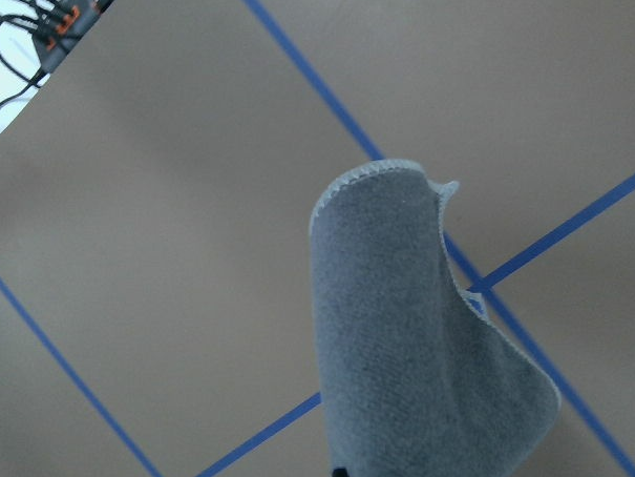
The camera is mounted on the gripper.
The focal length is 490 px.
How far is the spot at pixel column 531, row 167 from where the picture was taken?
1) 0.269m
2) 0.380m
2)
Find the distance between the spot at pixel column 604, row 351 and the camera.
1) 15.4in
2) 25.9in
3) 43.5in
1)
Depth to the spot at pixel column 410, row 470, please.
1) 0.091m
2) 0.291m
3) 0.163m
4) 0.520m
3)
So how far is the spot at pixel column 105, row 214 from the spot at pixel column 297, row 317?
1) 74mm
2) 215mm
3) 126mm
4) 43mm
2)
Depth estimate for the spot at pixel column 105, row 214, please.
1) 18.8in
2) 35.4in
1)
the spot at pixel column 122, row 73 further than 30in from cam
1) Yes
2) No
2)
